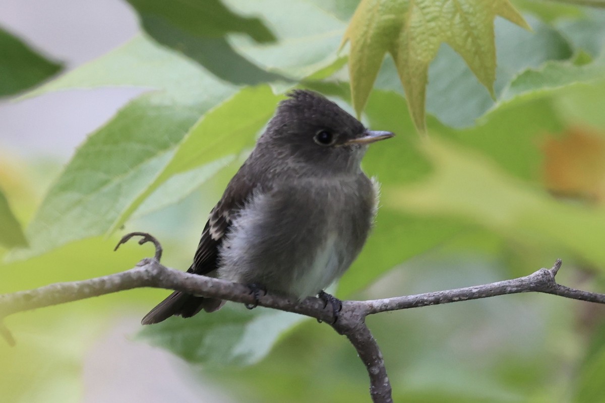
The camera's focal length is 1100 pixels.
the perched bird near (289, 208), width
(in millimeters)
63
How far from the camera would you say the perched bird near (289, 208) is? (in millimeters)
470
